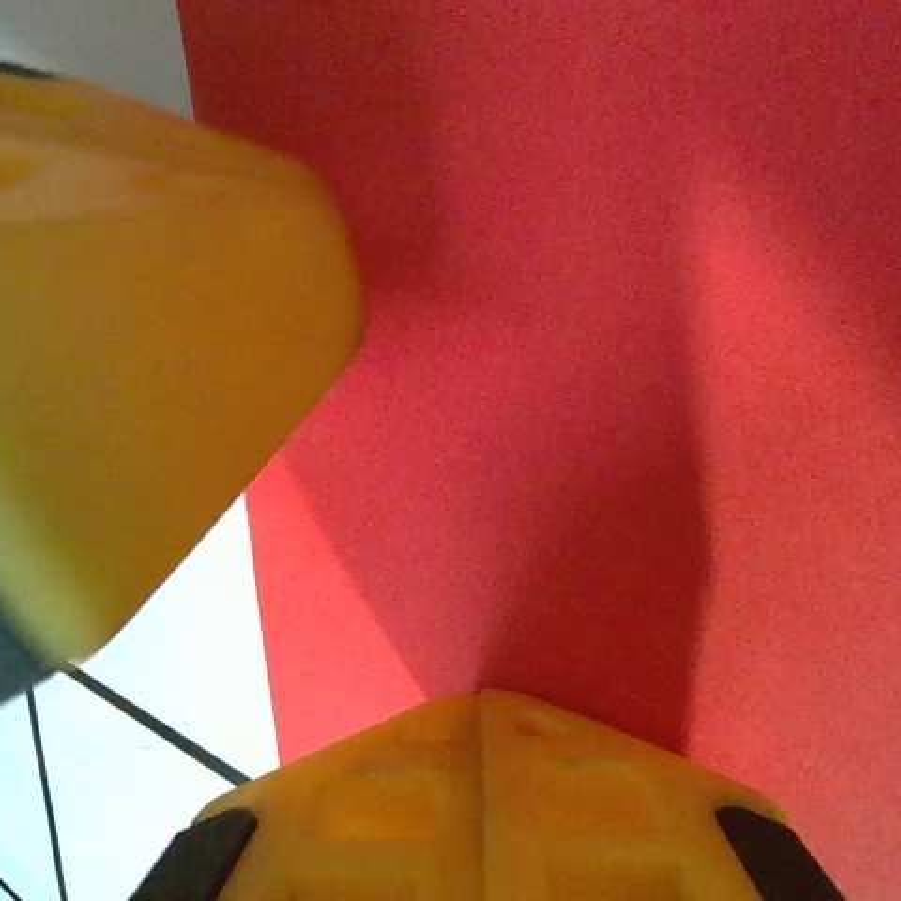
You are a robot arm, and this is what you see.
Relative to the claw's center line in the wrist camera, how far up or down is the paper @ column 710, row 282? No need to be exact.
up by 57 millimeters
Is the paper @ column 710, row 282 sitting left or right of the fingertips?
right
